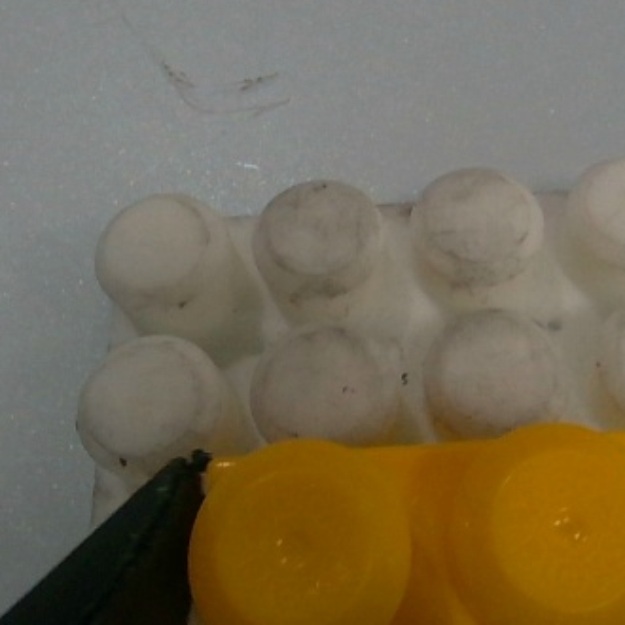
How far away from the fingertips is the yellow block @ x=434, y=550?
Around 15mm
